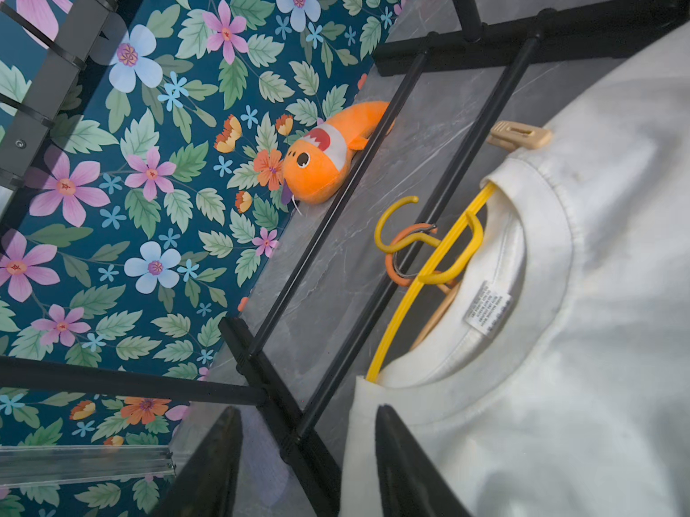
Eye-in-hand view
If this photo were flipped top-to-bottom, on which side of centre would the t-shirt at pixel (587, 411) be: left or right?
right
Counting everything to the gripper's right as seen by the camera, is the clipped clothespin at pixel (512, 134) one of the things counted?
yes
